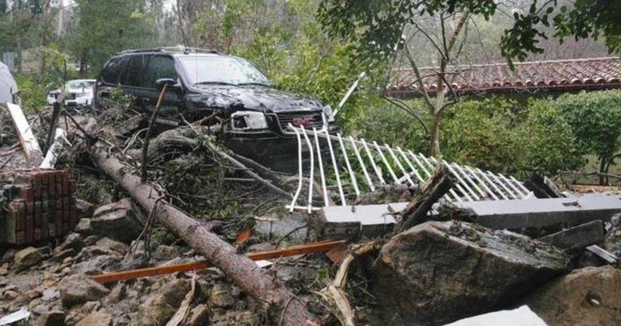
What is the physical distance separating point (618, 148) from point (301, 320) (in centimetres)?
984

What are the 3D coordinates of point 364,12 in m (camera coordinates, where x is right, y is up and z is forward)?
(0.49, 1.37, 4.68)

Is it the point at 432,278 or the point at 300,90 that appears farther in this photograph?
the point at 300,90

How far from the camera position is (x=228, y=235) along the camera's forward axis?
5.11 m

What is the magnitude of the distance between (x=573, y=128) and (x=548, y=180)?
587 cm

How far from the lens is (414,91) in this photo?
1214 cm

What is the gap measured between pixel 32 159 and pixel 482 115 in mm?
7518

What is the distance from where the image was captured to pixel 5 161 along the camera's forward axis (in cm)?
644

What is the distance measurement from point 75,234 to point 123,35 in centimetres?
2407

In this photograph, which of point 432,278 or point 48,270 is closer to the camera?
point 432,278

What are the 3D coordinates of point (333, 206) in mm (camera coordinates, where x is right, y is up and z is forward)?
(186, -353, 4152)

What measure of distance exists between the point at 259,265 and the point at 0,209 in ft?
9.58

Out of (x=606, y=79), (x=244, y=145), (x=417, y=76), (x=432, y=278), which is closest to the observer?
(x=432, y=278)

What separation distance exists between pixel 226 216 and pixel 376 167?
1.77m

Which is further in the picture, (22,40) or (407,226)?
(22,40)

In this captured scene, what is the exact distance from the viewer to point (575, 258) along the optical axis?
388 cm

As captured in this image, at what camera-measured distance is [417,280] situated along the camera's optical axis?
3385mm

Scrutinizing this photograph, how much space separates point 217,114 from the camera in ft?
21.0

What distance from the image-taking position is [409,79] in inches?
557

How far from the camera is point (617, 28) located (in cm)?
421

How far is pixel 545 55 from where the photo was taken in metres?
21.2

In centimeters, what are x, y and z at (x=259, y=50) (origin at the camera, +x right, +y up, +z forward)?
(-111, 245, 1120)

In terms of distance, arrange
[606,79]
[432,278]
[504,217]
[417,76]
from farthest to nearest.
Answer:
[606,79] → [417,76] → [504,217] → [432,278]
